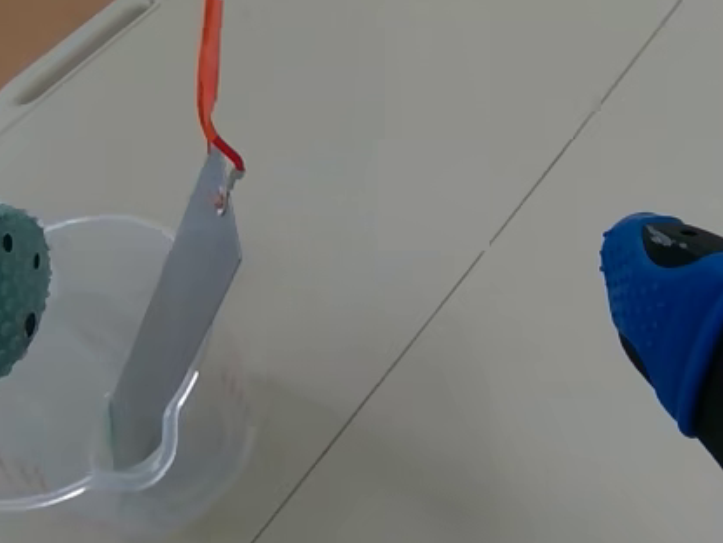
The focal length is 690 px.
Estimate depth: the spot at pixel [175, 101].
=> The spot at pixel [175, 101] appears at a camera distance of 36.4 centimetres.
How far back from the lens is the spot at pixel [434, 524]?
=> The distance from the camera to the spot at pixel [434, 524] comes out to 24.8 centimetres.
i need the depth for the spot at pixel [195, 312]
=> From the viewpoint of this photo, the spot at pixel [195, 312] is 17.9 centimetres away.
What's the distance to the spot at pixel [676, 347] from the camera position?
=> The distance from the camera to the spot at pixel [676, 347] comes out to 9.4 centimetres.
